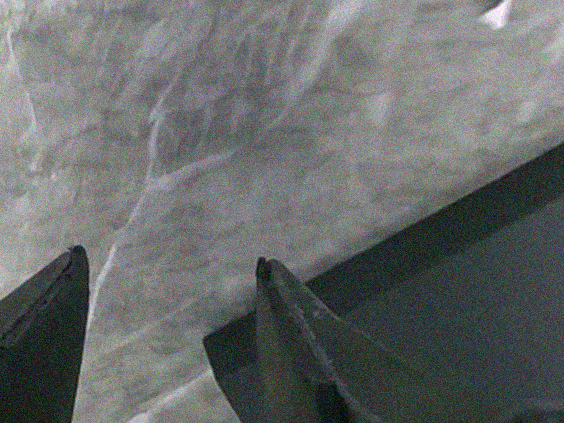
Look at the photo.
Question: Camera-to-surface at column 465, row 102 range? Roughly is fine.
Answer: About 9 inches

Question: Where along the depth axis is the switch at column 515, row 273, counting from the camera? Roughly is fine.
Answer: About 9 inches

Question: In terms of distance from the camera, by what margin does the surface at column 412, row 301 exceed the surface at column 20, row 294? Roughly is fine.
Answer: About 4 inches

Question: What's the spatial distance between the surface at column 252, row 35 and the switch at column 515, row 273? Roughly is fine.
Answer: About 5 inches

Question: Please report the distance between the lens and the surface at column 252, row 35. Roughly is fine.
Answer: About 8 inches

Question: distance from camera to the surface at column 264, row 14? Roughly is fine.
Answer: About 8 inches

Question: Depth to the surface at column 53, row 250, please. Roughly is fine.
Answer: About 8 inches

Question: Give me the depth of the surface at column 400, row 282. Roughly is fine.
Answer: About 9 inches

